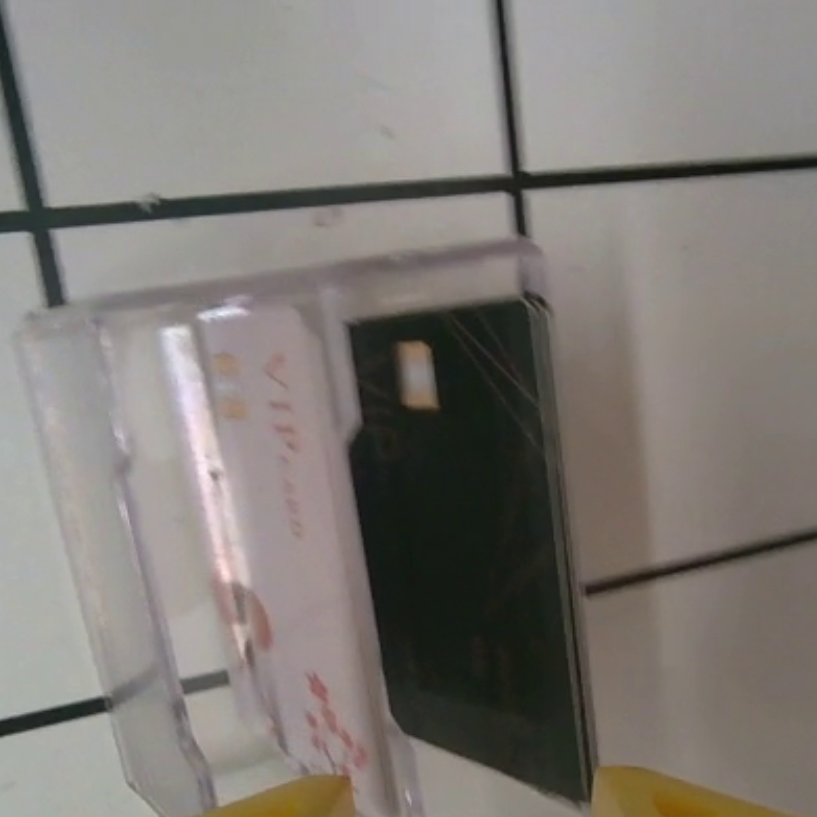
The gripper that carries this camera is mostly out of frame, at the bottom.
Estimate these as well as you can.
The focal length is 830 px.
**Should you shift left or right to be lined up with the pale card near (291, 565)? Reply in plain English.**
In this image, the pale card near (291, 565) sits on the gripper's left.

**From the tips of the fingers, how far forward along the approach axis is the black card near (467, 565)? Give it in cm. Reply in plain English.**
Counting only the direction the gripper points, the black card near (467, 565) is ahead of the jaw tips by 5.8 centimetres.

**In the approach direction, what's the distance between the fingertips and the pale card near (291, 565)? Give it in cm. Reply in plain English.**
Along where the gripper points, the separation between its tips and the pale card near (291, 565) is 5.7 centimetres.

